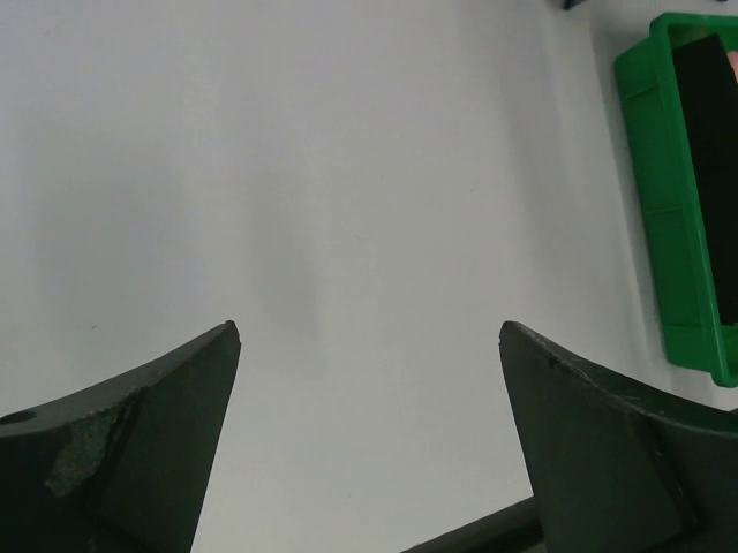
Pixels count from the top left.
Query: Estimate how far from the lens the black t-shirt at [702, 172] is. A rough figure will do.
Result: Roughly 43 centimetres.
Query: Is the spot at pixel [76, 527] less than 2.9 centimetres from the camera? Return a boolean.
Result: False
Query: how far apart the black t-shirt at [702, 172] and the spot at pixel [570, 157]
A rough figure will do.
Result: Roughly 13 centimetres.
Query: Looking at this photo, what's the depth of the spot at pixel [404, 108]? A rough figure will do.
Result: Approximately 37 centimetres.
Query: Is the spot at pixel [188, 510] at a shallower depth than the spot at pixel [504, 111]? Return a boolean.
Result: True
